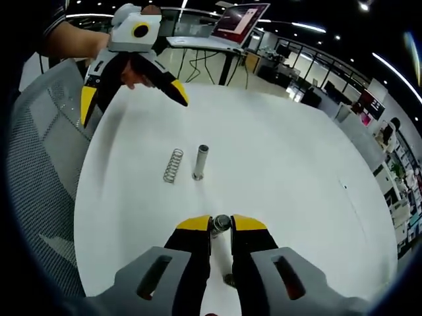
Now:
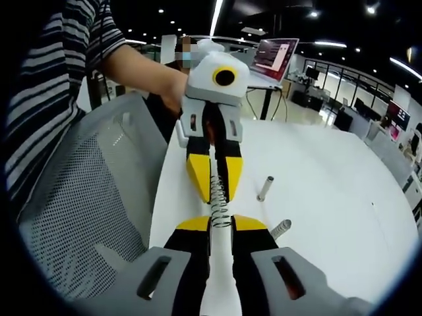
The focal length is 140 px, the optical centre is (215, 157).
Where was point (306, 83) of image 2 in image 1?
[275, 60]
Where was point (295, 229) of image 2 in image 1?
hidden
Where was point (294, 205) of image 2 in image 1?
[246, 186]
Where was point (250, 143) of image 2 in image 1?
[196, 108]
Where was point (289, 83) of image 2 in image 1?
[257, 58]
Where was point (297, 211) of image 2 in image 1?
[250, 194]
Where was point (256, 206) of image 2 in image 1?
[190, 187]
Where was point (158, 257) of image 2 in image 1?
on the gripper
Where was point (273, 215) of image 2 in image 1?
[214, 200]
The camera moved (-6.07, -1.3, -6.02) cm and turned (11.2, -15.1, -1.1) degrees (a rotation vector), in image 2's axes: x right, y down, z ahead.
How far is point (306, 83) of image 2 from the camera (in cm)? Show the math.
Match in image 1: (275, 60)
Lens distortion: too large to triangulate
Depth by eye ≈ 340.2 cm
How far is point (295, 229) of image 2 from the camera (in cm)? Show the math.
Match in image 1: hidden, so can't triangulate
Depth by eye ≈ 19.5 cm
